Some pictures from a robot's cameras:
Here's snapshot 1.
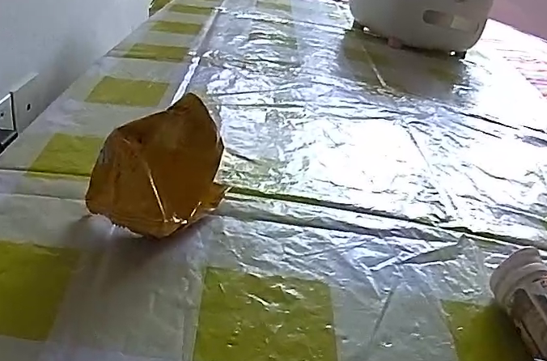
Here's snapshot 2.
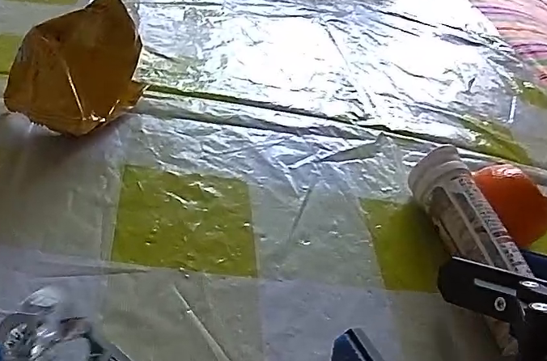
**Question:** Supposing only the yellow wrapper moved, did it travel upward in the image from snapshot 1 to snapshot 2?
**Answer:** yes

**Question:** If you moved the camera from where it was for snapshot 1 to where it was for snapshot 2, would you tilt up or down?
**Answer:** down

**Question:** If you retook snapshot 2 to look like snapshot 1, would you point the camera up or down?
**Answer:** up

